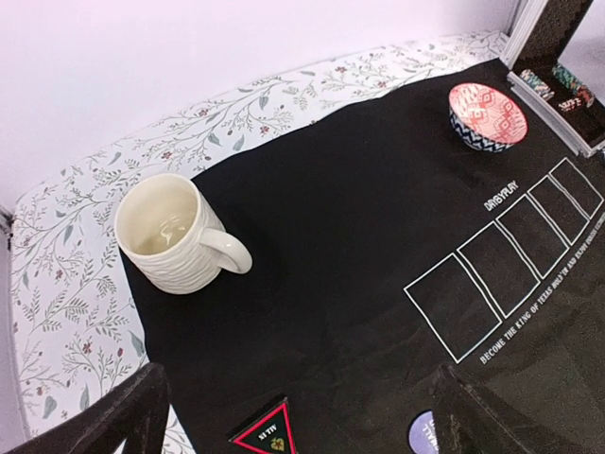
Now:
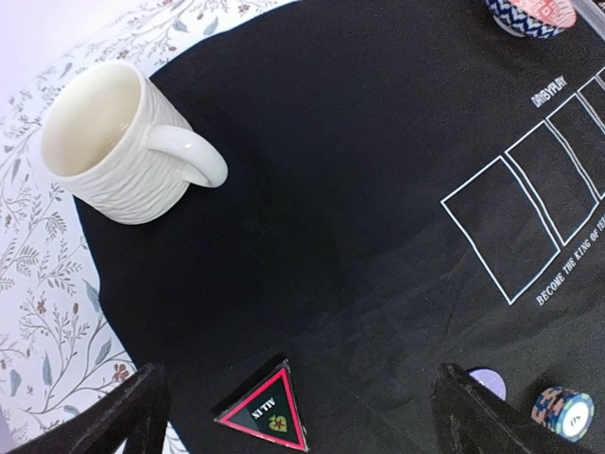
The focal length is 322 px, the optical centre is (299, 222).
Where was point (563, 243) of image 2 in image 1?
[505, 316]
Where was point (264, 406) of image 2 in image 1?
[268, 430]
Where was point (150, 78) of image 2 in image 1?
[190, 181]
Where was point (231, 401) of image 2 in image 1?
[242, 427]
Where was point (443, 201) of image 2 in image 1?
[405, 289]
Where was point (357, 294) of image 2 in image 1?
[339, 353]
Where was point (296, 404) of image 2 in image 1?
[292, 430]
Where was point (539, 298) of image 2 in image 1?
[482, 358]
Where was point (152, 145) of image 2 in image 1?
[203, 241]
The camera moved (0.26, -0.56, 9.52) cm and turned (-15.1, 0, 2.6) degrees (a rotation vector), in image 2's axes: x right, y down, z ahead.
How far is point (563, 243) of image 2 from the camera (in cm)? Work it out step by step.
Match in image 1: (505, 316)
Lens distortion: too large to triangulate
Estimated depth ≈ 20.5 cm
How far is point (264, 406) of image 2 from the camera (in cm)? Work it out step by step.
Match in image 1: (268, 430)
Lens distortion: too large to triangulate
Estimated depth ≈ 18.8 cm
